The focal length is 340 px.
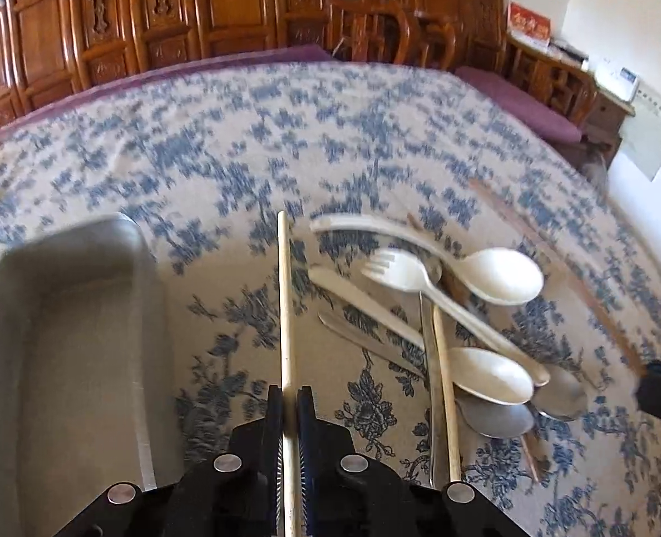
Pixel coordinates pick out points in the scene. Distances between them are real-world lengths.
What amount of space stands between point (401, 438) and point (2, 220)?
43.4 centimetres

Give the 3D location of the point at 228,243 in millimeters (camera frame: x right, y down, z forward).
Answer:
(-73, -19, 239)

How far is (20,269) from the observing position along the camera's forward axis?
15.8 centimetres

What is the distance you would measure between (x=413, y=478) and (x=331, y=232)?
176 mm

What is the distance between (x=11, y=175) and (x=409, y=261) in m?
0.51

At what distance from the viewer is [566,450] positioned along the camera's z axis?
0.16 metres

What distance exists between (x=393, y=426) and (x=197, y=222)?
20.2cm

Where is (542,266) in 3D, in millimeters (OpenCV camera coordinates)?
(188, -8, 263)

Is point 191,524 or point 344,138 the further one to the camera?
point 344,138

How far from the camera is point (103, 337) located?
0.18 m

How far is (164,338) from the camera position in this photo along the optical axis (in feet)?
0.57

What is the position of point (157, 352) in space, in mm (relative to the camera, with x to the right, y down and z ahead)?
(-84, 39, 147)

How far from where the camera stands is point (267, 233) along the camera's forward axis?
0.816 ft

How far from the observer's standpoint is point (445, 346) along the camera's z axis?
191 millimetres

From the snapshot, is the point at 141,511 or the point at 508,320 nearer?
the point at 141,511

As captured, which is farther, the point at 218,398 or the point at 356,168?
the point at 356,168

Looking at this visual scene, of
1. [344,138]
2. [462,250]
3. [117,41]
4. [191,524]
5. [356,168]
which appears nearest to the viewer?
[191,524]

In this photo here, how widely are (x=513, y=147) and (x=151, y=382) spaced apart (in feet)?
1.67

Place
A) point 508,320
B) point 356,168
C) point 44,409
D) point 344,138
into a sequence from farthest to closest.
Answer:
point 344,138, point 356,168, point 508,320, point 44,409

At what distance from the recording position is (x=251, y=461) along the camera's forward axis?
0.248ft

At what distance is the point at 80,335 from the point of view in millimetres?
175

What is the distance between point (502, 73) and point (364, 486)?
67.33 inches

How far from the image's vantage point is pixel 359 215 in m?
0.26
